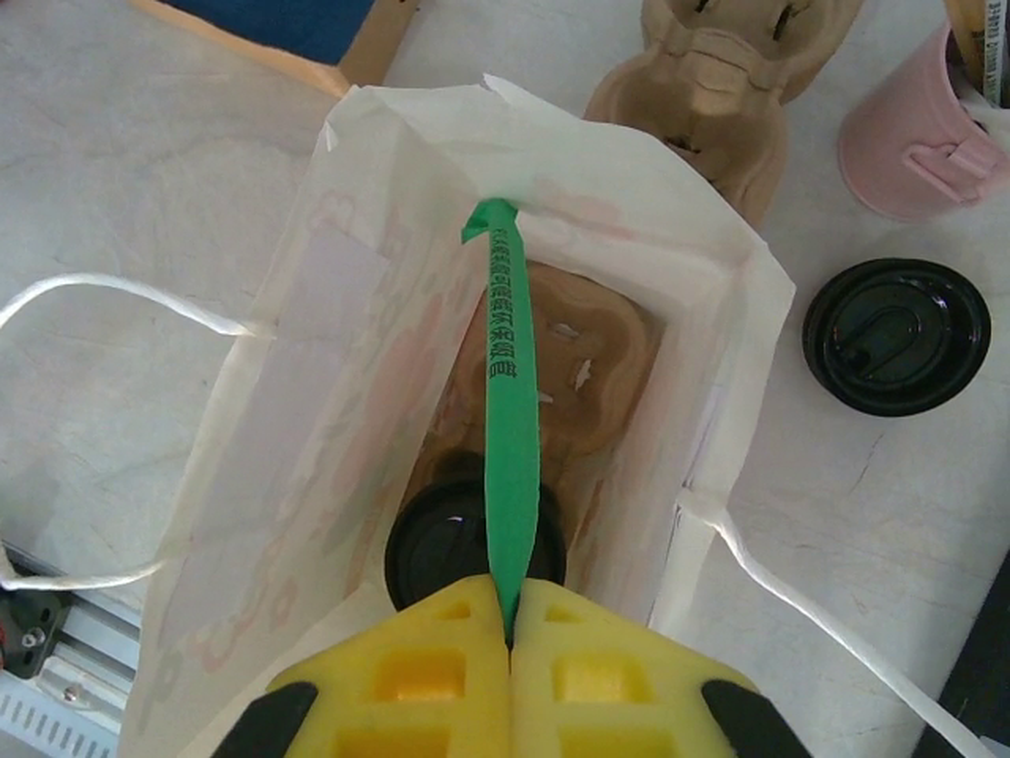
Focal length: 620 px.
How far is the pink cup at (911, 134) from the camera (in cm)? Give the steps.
Real size ≈ 8.1 cm
Endpoints: (886, 79), (946, 210)
Size in the image = sqrt((946 - 886)^2 + (210 - 79)^2) = 144 px
Distance from the camera = focal length * real size / size in the image = 620 * 8.1 / 144 = 34.9 cm
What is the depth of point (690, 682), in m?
0.06
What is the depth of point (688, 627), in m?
0.40
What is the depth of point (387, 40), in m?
0.41
